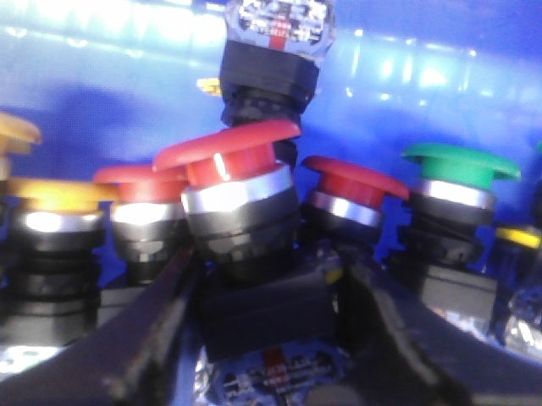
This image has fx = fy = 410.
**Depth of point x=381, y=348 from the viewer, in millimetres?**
Point x=381, y=348 sits about 83 millimetres away.

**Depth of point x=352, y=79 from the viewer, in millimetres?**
Point x=352, y=79 sits about 170 millimetres away.

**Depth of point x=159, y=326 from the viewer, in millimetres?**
Point x=159, y=326 sits about 77 millimetres away.

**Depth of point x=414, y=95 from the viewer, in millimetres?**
Point x=414, y=95 sits about 171 millimetres away.

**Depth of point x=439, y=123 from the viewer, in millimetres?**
Point x=439, y=123 sits about 171 millimetres away.

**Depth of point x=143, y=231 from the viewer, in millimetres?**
Point x=143, y=231 sits about 134 millimetres away.

